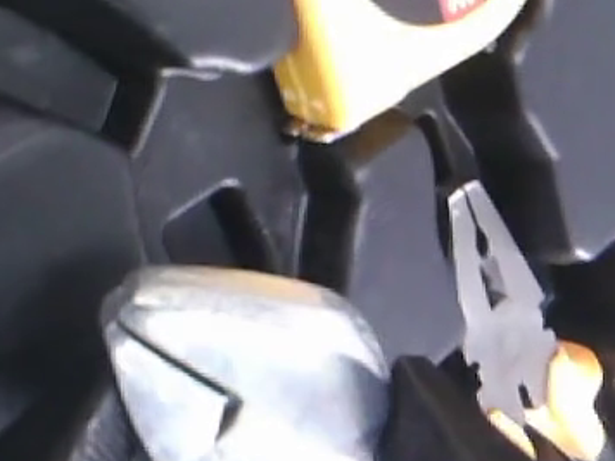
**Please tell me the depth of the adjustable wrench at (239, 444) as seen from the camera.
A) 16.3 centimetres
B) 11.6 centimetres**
B) 11.6 centimetres

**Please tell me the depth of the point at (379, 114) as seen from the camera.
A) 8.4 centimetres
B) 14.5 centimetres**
B) 14.5 centimetres

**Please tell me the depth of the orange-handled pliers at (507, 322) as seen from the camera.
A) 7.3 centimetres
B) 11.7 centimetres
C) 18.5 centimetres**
C) 18.5 centimetres

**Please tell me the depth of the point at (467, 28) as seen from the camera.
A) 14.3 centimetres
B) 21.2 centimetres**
A) 14.3 centimetres

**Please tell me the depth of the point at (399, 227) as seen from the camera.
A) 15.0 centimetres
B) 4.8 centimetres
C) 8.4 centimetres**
A) 15.0 centimetres

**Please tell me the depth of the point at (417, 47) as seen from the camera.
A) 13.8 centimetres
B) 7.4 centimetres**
A) 13.8 centimetres

